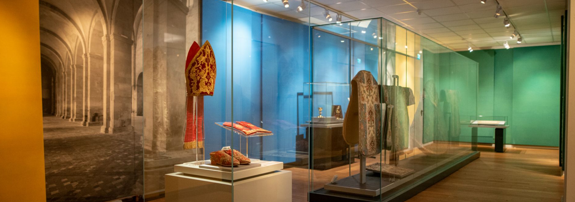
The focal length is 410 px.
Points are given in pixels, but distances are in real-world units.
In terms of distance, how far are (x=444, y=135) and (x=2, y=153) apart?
5474 mm

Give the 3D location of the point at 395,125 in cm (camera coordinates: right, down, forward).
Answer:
(120, 28, 451)

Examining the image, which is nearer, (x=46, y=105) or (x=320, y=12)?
(x=46, y=105)

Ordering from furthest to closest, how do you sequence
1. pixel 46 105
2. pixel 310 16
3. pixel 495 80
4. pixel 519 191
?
pixel 310 16 → pixel 495 80 → pixel 519 191 → pixel 46 105

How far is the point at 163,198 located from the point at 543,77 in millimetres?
6693

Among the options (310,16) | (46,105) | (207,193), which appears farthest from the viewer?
(310,16)

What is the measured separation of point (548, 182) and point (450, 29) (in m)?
3.56

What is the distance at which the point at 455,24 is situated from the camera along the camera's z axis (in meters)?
7.83

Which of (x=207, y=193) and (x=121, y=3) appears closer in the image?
(x=207, y=193)

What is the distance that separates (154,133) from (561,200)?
409 centimetres

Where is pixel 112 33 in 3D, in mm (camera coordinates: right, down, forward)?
(-1948, -756, 4540)

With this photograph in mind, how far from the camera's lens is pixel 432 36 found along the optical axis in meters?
8.68

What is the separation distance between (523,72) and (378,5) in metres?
2.61

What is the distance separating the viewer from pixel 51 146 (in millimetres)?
4029

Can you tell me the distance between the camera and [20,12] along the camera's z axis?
343 cm

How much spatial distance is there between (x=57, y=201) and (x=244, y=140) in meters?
2.54

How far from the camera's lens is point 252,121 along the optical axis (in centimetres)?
267

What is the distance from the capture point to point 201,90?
2680 millimetres

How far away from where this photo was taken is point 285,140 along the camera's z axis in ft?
9.80

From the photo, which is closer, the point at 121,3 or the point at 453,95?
the point at 121,3

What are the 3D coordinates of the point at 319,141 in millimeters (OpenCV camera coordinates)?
(364, 464, 4629)

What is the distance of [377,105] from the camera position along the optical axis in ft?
14.2

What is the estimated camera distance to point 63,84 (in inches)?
164
